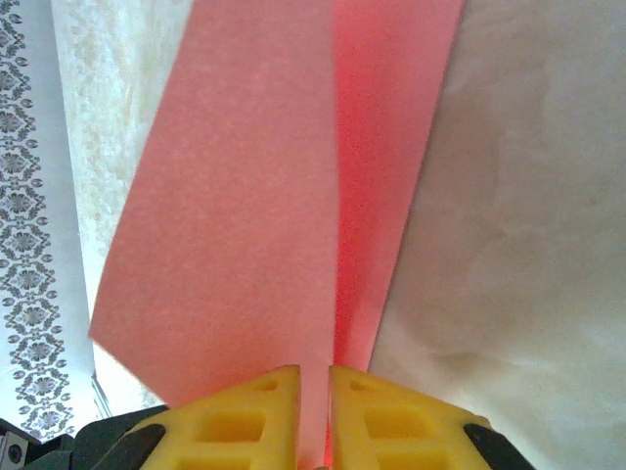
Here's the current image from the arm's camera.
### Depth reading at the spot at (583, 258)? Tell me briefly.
Looks like 7.3 cm.

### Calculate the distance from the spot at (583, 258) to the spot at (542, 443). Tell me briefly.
4.2 cm

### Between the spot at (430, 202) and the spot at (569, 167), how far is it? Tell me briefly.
Approximately 3.2 cm.

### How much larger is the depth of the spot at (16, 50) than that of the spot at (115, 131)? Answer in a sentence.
I'd say 22.6 cm.

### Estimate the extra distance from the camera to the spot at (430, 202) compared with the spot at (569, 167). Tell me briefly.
Approximately 2.5 cm.

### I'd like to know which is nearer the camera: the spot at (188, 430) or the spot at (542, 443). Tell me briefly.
The spot at (188, 430), by the look of it.

